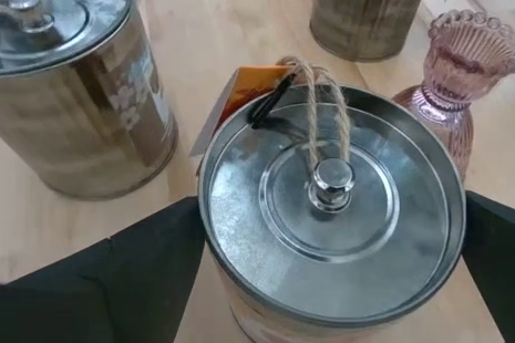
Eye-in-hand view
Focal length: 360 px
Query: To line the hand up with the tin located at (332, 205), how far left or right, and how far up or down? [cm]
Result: left: 0.1 centimetres / up: 0.5 centimetres
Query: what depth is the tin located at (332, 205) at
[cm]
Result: 9.9 centimetres
